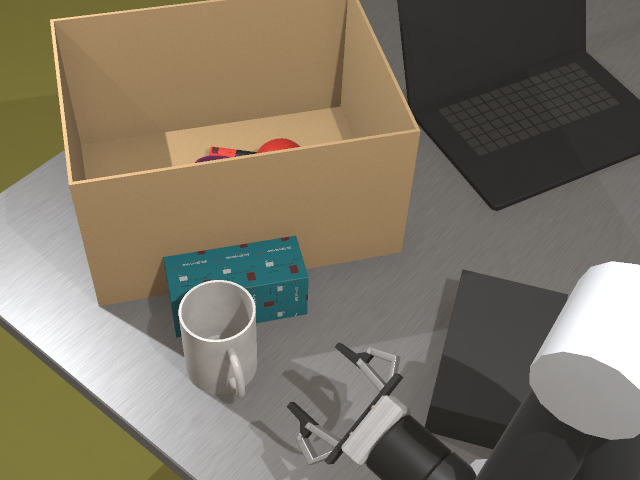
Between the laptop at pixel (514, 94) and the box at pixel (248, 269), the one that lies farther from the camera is the laptop.
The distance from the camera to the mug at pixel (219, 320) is 112.0 cm.
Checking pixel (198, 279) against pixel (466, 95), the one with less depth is pixel (198, 279).
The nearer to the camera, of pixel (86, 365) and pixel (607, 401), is pixel (607, 401).
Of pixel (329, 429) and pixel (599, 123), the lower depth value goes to pixel (329, 429).
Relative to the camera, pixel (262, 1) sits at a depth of 124.5 cm.
